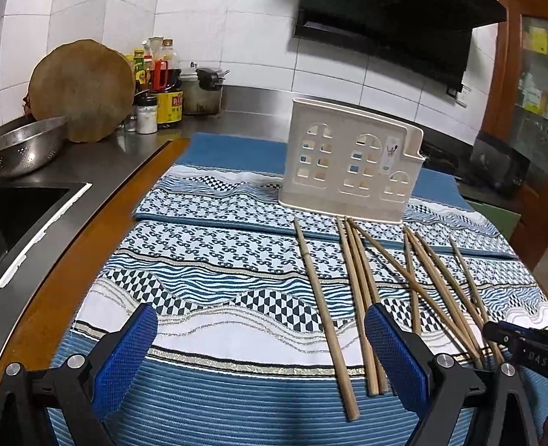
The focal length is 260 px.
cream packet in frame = no
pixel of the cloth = (238,424)
